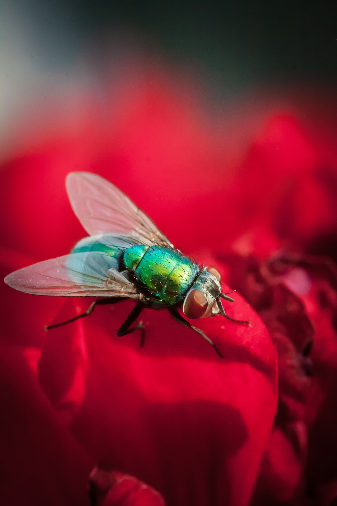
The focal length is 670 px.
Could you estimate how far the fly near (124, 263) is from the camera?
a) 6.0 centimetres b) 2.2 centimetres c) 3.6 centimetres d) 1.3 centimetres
c)
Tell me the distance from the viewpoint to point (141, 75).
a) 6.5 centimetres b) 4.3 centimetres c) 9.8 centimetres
b)
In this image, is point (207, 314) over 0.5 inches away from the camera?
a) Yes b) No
a)
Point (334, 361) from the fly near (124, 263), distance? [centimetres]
1.2 centimetres
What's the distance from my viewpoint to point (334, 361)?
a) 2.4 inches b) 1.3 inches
b)
